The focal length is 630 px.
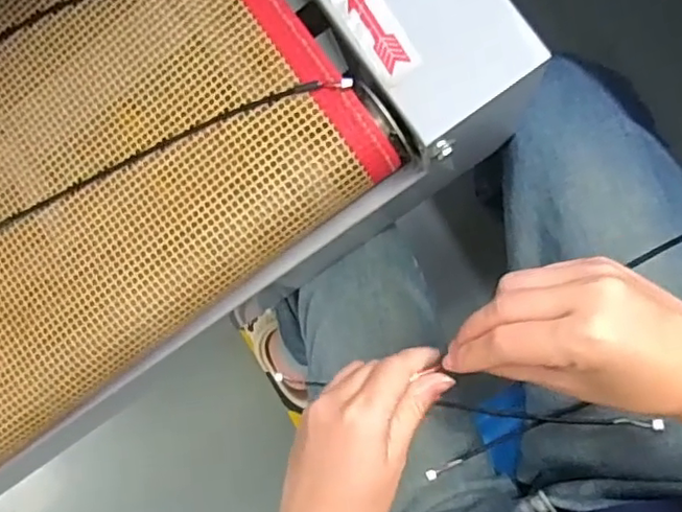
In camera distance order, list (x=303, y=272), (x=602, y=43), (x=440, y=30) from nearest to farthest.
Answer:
(x=440, y=30) → (x=303, y=272) → (x=602, y=43)

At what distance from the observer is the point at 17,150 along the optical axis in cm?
42.9

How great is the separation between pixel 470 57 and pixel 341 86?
0.251ft

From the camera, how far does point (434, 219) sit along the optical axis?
37.18 inches

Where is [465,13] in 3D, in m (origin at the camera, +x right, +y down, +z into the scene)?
(0.071, -0.140, 0.381)

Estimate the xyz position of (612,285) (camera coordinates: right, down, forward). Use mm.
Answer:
(114, 13, 275)

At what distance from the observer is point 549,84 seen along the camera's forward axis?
20.08 inches

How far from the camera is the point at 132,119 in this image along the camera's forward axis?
0.42m

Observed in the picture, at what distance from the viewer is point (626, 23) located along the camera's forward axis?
1.00m

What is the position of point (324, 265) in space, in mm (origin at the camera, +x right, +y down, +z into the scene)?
(-16, 9, 565)

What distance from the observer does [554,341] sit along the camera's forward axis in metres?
0.27

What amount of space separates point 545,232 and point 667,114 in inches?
25.38

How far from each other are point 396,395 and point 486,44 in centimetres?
20.8

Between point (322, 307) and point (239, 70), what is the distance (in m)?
0.22

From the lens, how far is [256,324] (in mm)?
926

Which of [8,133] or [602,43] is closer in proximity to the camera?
[8,133]

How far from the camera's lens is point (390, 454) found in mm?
312

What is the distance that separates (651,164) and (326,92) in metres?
0.25

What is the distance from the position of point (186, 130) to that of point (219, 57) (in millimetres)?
51

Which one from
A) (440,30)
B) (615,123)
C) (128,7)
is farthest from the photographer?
(615,123)

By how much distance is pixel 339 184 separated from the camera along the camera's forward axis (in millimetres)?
406

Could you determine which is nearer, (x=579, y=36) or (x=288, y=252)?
(x=288, y=252)

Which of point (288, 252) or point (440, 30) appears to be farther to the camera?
point (288, 252)
